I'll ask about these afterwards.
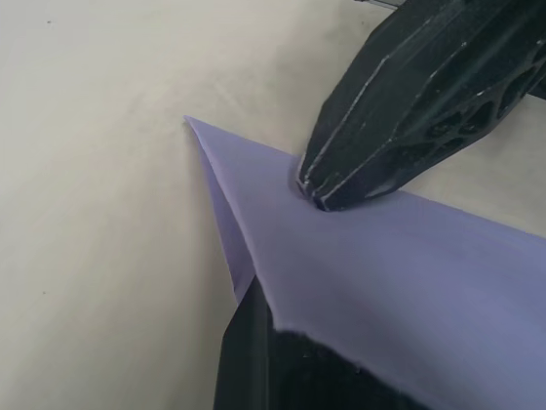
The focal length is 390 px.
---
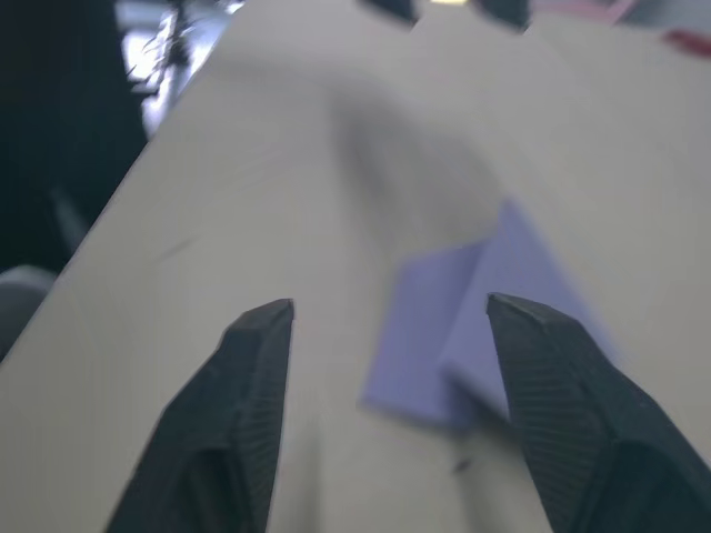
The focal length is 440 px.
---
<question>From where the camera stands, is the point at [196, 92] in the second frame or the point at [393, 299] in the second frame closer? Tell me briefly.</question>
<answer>the point at [393, 299] in the second frame</answer>
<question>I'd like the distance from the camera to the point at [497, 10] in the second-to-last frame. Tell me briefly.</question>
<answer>6.7 cm, roughly.</answer>
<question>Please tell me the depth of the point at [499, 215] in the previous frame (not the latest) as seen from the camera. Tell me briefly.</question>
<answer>Around 10.4 cm.</answer>
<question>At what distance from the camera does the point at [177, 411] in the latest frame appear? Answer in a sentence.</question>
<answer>Its depth is about 6.2 cm.</answer>
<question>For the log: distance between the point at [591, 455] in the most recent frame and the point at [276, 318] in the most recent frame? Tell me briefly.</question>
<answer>Somewhere around 5.6 cm.</answer>
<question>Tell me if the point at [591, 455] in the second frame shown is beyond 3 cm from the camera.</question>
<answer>Yep.</answer>
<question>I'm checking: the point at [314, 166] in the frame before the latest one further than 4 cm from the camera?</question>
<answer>Yep.</answer>
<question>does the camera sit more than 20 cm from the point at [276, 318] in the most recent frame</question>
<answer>Nope.</answer>
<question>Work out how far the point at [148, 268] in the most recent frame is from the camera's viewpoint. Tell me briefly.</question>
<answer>Around 19.5 cm.</answer>
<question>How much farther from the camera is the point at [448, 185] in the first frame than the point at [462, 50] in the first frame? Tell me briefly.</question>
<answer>4.0 cm.</answer>
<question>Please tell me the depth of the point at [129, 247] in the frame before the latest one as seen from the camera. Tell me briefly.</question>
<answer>9.8 cm, roughly.</answer>
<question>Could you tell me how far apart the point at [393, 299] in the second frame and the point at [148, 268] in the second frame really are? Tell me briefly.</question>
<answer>roughly 11.2 cm</answer>
